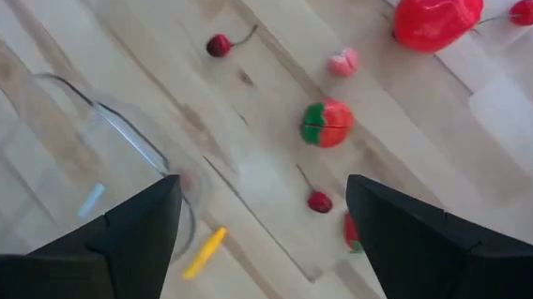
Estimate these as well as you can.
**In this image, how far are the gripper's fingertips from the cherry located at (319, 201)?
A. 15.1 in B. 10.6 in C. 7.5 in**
C

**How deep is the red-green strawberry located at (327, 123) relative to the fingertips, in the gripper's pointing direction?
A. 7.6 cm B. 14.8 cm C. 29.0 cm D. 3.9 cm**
B

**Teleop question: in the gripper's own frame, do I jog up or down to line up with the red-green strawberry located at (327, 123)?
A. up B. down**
B

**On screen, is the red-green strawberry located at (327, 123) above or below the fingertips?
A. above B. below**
A

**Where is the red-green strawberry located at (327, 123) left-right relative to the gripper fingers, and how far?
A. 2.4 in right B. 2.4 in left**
A

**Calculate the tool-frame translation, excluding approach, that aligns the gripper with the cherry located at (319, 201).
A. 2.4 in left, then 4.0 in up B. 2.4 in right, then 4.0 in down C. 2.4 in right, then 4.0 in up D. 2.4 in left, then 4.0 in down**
B

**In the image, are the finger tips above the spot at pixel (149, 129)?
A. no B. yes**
A

